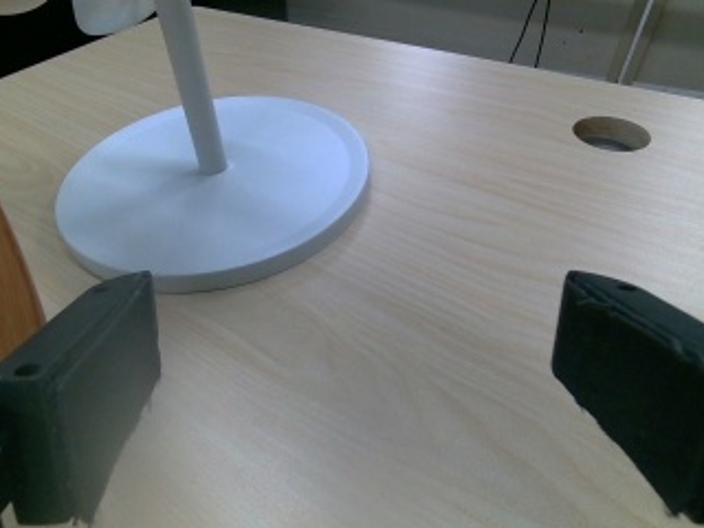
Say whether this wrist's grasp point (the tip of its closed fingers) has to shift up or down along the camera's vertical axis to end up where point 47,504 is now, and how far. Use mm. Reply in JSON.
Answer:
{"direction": "down", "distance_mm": 26}

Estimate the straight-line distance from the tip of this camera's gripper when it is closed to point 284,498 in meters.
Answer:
0.105

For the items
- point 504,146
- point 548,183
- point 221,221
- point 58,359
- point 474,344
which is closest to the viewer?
point 58,359

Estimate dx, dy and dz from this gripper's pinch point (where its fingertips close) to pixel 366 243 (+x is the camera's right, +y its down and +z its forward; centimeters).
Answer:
(0.8, -1.8, 16.4)

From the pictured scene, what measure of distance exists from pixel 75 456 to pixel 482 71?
1.495ft

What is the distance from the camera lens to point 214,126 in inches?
11.70

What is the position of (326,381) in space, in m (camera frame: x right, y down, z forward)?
(-0.011, 0.052, 0.211)

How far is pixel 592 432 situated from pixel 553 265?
0.309ft

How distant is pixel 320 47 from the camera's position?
1.643 feet

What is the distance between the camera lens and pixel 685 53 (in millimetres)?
1220

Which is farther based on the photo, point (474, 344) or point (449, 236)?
point (449, 236)

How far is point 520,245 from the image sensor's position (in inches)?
10.74

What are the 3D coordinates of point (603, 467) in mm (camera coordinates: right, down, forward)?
(93, 75, 184)

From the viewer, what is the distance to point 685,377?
0.231 ft

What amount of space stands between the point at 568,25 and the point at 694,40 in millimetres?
277

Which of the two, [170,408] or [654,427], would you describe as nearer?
[654,427]

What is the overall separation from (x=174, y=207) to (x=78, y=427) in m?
0.244

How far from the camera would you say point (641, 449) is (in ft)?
0.262

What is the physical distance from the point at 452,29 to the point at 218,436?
1.470 meters

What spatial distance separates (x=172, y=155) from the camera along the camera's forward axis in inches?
13.06

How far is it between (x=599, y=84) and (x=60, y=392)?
18.10 inches

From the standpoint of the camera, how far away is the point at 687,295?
245 millimetres

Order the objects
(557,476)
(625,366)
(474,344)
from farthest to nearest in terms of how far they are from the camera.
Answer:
(474,344), (557,476), (625,366)

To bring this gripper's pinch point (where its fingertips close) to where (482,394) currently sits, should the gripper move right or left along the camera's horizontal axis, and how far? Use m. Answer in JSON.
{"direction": "right", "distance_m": 0.055}

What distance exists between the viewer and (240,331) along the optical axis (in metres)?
0.231

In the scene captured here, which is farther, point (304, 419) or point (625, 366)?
point (304, 419)

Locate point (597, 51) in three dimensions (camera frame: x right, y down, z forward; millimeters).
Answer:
(631, -549, 1281)
